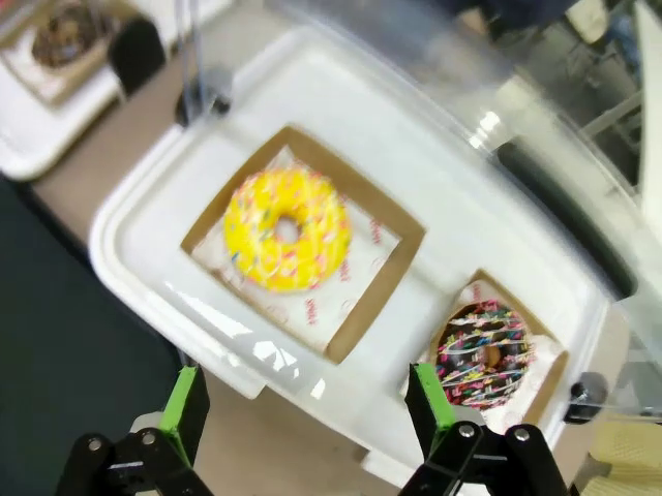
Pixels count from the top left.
Query: How far is the shallow brown cardboard holder at pixel (385,271) from me, looking through this camera in meters? Round it. Digits only.
Result: 0.29
Query: Which is the closer of the two, the point at (127,384) or the point at (479,113)?
Result: point at (479,113)
Query: What's the depth to the point at (149,185) in meters? Round it. Digits only.
Result: 0.26
Query: Seen from the camera, which is farther off, the point at (428,236) or the point at (453,83)?
Result: point at (428,236)
Query: I want to know how far the point at (249,37) is from the camera. Give it in meters. Round it. Digits only.
Result: 0.32
Query: If I'm looking through this camera, how far away is the point at (302,415) in meters? Round it. Digits only.
Result: 0.28
